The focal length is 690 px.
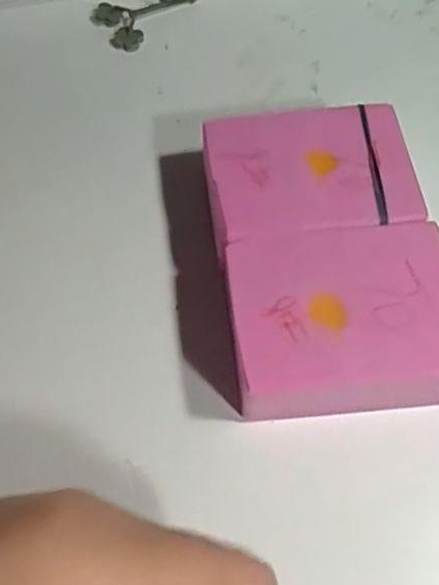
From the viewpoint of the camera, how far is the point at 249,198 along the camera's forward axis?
0.240 metres

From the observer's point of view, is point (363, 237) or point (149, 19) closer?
point (363, 237)

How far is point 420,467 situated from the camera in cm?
23.8

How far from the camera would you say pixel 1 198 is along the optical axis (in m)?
0.284

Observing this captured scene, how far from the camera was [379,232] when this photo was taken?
236 millimetres

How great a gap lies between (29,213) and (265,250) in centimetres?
10.8

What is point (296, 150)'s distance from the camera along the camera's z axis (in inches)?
9.76

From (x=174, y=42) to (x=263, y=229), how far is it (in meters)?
0.131

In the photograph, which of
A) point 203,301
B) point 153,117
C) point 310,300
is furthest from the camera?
point 153,117

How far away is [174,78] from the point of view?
30.5cm

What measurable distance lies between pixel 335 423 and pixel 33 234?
13.7 cm

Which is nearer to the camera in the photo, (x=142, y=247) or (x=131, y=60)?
(x=142, y=247)

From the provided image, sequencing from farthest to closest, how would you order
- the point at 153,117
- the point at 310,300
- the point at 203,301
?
1. the point at 153,117
2. the point at 203,301
3. the point at 310,300

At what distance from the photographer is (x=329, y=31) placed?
31.6cm

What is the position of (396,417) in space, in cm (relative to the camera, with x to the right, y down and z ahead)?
(5.8, 4.0, 24.4)

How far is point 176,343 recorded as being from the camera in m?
0.254

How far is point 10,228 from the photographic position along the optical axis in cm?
28.0

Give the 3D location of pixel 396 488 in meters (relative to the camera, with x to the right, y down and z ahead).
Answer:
(0.055, 0.060, 0.236)

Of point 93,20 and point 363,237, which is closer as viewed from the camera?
point 363,237

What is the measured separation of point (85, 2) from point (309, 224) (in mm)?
179

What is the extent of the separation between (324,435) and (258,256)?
63 millimetres

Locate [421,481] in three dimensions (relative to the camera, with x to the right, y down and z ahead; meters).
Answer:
(0.063, 0.058, 0.237)

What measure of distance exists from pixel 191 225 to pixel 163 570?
14.3cm
